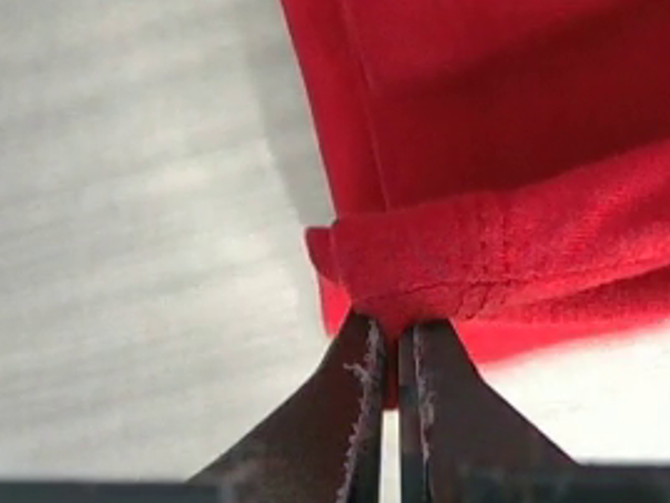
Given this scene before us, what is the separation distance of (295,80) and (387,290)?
0.230 ft

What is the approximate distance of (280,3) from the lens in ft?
0.63

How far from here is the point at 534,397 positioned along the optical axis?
25.0 cm

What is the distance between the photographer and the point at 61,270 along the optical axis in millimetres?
227

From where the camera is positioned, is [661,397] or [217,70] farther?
[661,397]

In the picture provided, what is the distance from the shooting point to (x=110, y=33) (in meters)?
0.20

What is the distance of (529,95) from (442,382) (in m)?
0.11

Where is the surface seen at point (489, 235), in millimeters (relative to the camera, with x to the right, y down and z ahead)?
(24, -3, 150)

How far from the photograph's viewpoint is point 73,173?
214 millimetres

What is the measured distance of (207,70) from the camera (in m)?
0.20

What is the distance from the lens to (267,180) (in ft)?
0.70

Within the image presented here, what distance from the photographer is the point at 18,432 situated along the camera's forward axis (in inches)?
10.01

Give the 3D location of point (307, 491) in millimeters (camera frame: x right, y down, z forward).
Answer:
(-2, 19, 78)

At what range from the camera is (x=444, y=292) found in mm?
147

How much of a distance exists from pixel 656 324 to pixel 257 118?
106mm

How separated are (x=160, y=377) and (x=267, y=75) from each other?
8.5cm

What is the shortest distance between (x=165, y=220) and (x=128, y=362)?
0.137ft

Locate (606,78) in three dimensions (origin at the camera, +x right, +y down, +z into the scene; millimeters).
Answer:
(56, -36, 197)

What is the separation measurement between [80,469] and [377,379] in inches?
6.84
